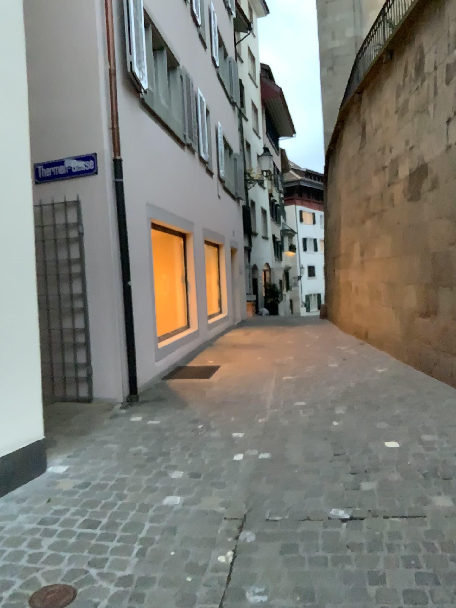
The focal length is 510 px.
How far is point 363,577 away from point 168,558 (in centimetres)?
88

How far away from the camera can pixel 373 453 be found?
11.3ft

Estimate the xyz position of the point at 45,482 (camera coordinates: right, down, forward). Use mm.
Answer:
(-1128, 1146, 3158)

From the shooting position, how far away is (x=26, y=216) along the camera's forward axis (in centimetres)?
321

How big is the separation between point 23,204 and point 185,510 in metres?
2.09

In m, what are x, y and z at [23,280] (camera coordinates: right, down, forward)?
(-1.28, -0.11, 3.20)

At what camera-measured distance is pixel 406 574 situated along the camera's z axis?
214cm

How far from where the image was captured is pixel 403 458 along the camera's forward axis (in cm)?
332

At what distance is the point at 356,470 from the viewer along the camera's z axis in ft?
10.5

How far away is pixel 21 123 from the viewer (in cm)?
323

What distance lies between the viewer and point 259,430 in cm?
416

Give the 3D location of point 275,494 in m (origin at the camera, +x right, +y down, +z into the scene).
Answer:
(0.28, 1.15, 2.97)

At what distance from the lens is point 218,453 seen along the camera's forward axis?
3.66 meters

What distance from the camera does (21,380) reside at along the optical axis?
10.5ft

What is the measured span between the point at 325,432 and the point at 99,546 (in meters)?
2.05

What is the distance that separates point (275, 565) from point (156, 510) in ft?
2.67

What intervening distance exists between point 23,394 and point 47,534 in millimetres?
945
